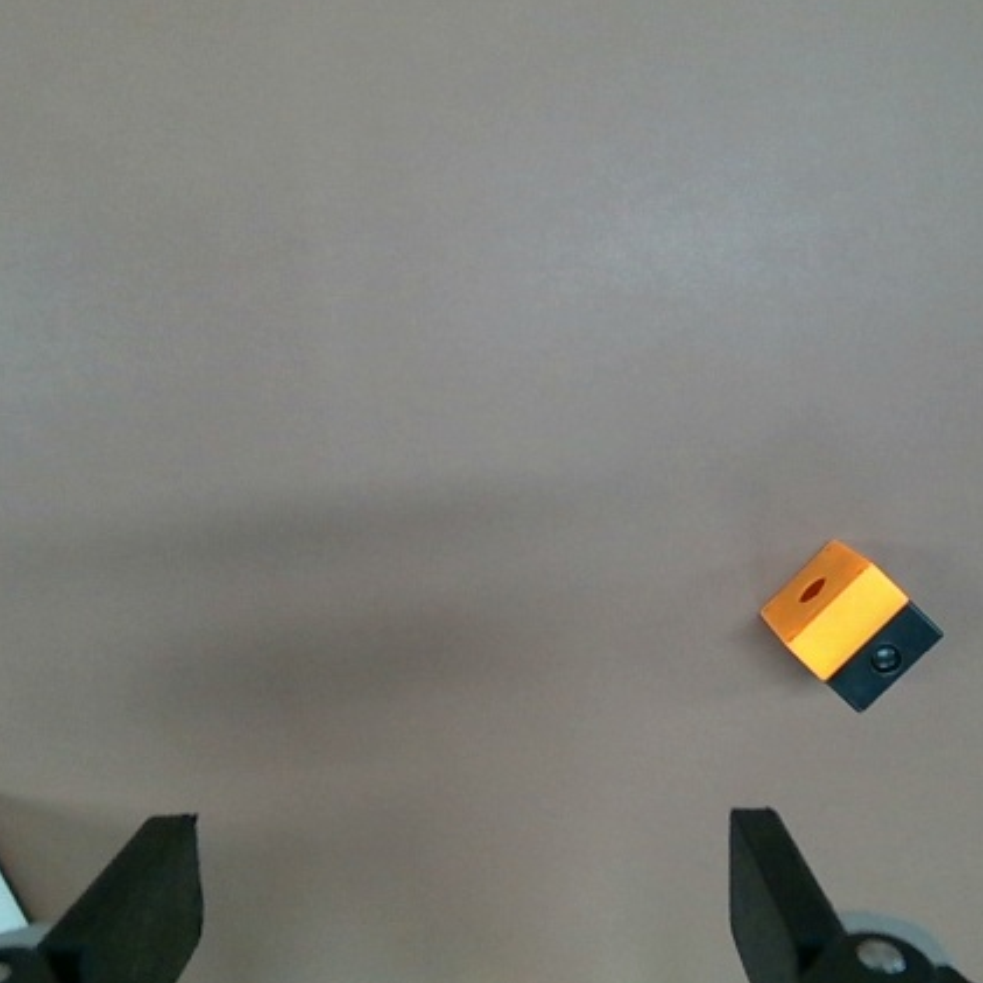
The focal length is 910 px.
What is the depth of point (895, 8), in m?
0.556
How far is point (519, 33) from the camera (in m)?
0.563
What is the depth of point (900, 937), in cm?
10.8
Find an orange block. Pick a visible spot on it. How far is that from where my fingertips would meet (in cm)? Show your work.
Where the fingertips would meet: at (464, 827), depth ≈ 16.4 cm
Orange block: at (837, 601), depth ≈ 54.4 cm
Ahead = object depth − fingertip depth = 54.4 − 16.4 = 38.0 cm
Right of the fingertips ≈ 20.0 cm
Down from the fingertips ≈ 0.2 cm
Total distance = √(ahead² + right² + down²) = √(38.0² + 20.0² + 0.2²) = 42.9 cm
